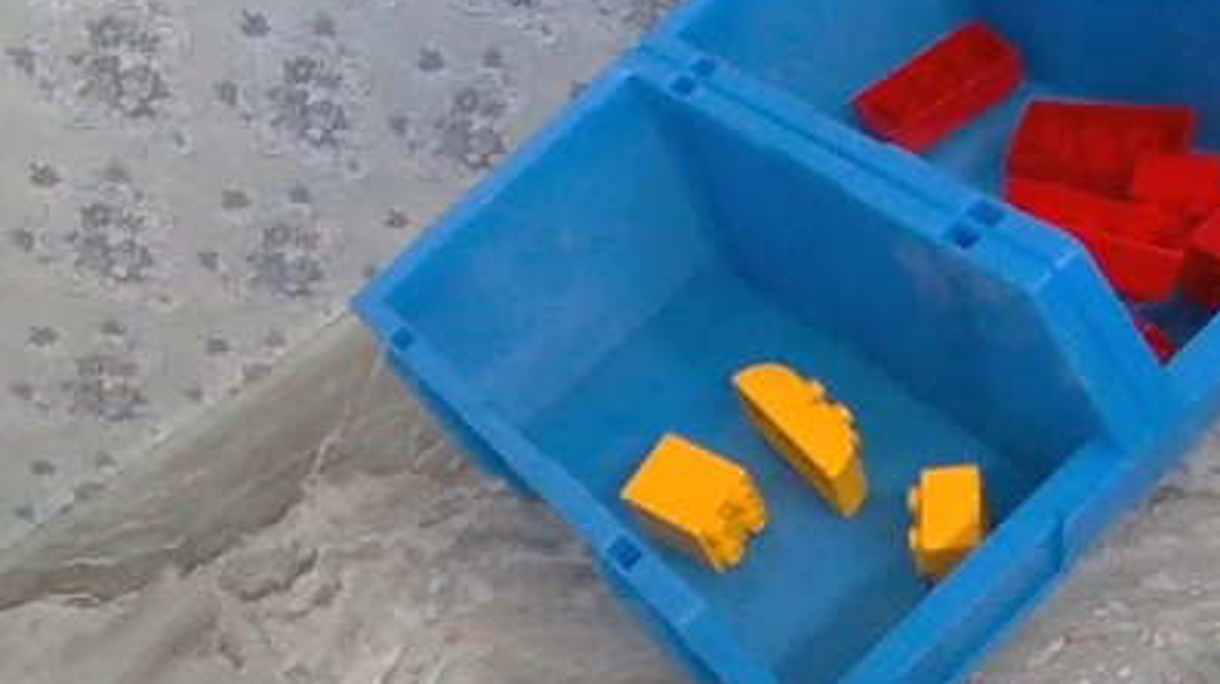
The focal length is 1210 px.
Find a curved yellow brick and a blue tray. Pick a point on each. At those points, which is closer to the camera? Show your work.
Curved yellow brick: pixel (811, 429), depth: about 44.8 cm
Blue tray: pixel (703, 223), depth: about 53.0 cm
Compare the depths: 44.8 < 53.0
Closer: curved yellow brick
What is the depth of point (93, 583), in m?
0.611
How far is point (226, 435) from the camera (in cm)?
62.8
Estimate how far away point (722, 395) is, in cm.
51.1
